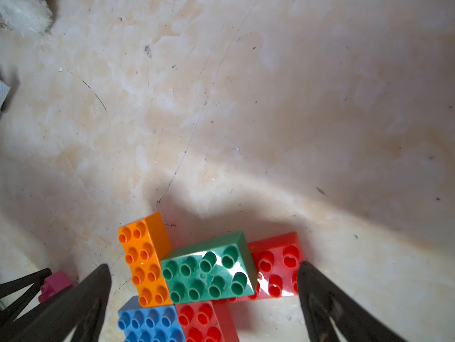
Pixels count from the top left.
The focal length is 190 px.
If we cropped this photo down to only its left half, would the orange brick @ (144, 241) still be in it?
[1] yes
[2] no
[1] yes
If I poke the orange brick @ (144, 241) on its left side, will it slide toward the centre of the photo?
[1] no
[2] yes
[2] yes
